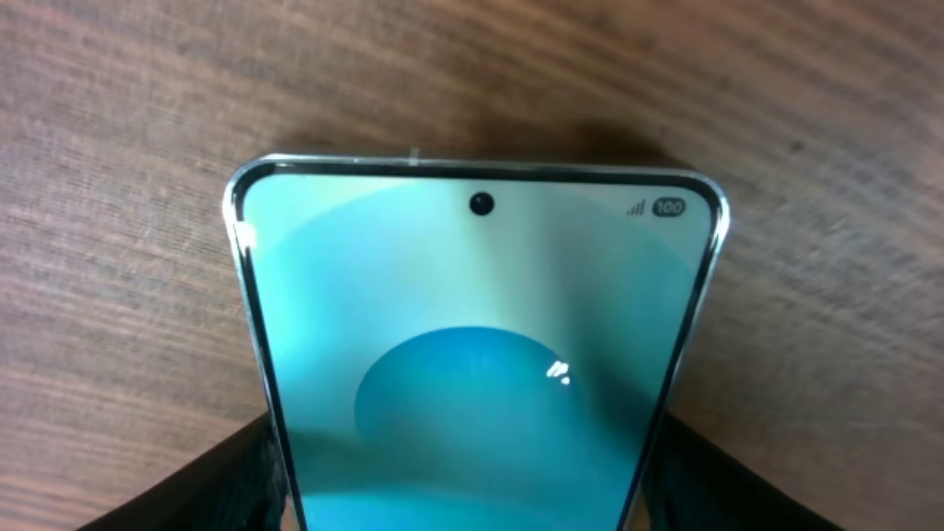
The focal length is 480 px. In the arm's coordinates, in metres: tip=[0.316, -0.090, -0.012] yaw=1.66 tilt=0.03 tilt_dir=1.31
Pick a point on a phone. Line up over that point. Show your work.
Phone: at (472, 369)
Going straight down, the gripper lands at: (468, 435)
Error right in the picture ~ 0.000 m
Error up in the picture ~ 0.022 m
Picture right, in the arm's axes = (cos(yaw), sin(yaw)) = (cos(1.66), sin(1.66)) = (-0.089, 0.996)
Picture up, in the arm's axes = (-sin(yaw), cos(yaw)) = (-0.996, -0.089)
Move = error right * picture right + error up * picture up = 0.000 * (-0.089, 0.996) + 0.022 * (-0.996, -0.089) = (-0.022, -0.002) m
New position = tip + move = (0.316, -0.090) + (-0.022, -0.002) = (0.294, -0.092) m
Distance to move = sqrt((-0.022)**2 + (-0.002)**2) = 0.022 m
Lined up already (within 0.02 m)? 0.022 >= 0.02, so no
